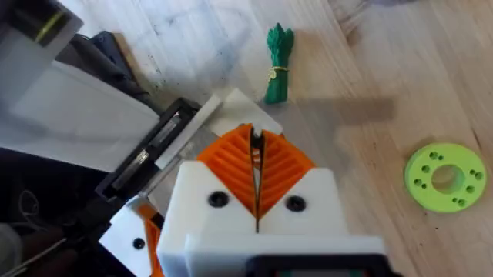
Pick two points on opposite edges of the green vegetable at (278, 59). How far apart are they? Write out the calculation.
Physical size: about 10.0 cm
Edges: (277, 103), (280, 24)
Size in the image = sqrt((280 - 277)^2 + (103 - 24)^2) = 79 px
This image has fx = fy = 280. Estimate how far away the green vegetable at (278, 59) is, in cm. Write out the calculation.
Distance from the camera = focal length * physical size / size in the image = 280 * 10.0 / 79 = 35.4 cm
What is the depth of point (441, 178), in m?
0.365
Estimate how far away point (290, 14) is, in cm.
37.8
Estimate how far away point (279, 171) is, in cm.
14.3
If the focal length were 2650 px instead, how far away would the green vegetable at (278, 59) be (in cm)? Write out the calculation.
Distance from the camera = focal length * physical size / size in the image = 2650 * 10.0 / 79 = 335.4 cm
